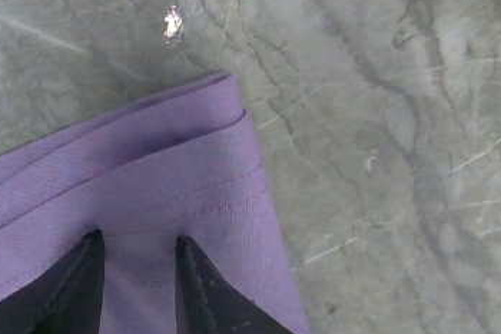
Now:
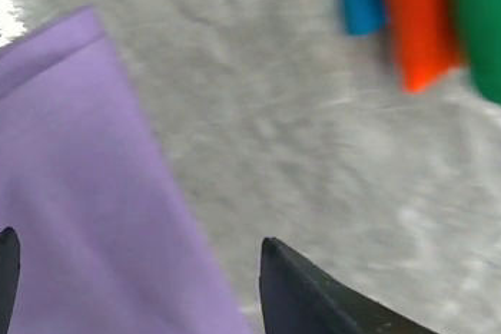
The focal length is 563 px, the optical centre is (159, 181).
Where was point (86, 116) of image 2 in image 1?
[203, 196]
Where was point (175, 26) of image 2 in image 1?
[347, 89]
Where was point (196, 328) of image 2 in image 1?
out of view
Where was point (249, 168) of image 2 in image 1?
[414, 288]
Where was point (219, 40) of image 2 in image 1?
[407, 115]
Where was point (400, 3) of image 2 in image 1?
out of view
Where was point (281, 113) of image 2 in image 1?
[476, 223]
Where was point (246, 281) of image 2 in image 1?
out of view
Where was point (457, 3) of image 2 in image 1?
out of view
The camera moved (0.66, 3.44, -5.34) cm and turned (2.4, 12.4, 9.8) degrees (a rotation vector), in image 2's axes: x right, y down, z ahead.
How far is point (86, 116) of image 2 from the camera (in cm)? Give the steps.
In image 1: (203, 196)
Lens distortion: small
With the camera's turn undone = (203, 196) rotated by (-2.4, -12.4, -9.8) degrees = (85, 222)
Shift in y = 222 − 116 = 106 px
Pixels from centre = 222 − 181 = 41 px
Depth = (focal length × move down − pixels from centre × move ahead) / shift = (563 × 3.44 − 41 × (-5.34)) / 106 = (1936.72 − (-218.94)) / 106 = 2155.66 / 106 = 20.3 cm
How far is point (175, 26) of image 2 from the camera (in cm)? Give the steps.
In image 1: (347, 89)
Lens distortion: small
With the camera's turn undone = (347, 89) rotated by (-2.4, -12.4, -9.8) degrees = (203, 98)
Shift in y = 98 − 26 = 72 px
Pixels from centre = 98 − 181 = -83 px
Depth = (focal length × move down − pixels from centre × move ahead) / shift = (563 × 3.44 − (-83) × (-5.34)) / 72 = (1936.72 − 443.22) / 72 = 1493.5 / 72 = 20.7 cm
